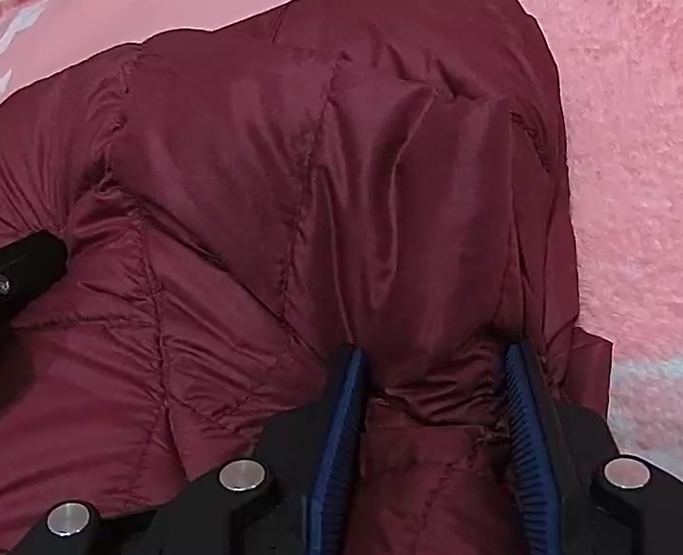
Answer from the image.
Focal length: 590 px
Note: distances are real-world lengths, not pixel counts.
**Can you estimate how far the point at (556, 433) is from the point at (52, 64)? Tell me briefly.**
That's roughly 21.5in.

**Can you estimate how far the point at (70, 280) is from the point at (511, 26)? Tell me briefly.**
That's roughly 5.7in.

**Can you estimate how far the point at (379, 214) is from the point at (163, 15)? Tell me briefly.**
That's roughly 14.2in.

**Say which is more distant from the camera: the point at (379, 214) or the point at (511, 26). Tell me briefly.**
The more distant is the point at (511, 26).

